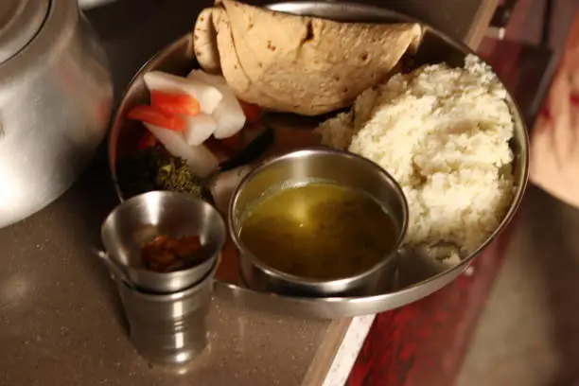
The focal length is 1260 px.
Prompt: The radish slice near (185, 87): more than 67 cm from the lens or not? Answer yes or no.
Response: Yes

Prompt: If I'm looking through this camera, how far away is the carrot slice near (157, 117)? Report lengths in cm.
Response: 82.9 cm

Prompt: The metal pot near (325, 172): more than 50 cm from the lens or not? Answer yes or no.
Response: Yes

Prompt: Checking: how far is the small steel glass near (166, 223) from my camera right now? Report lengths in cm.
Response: 73.1 cm

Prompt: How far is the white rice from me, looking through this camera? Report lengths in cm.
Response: 81.4 cm

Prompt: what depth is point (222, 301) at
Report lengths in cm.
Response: 77.1 cm

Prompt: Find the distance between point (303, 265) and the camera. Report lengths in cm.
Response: 75.4 cm

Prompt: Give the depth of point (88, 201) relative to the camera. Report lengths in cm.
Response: 82.3 cm

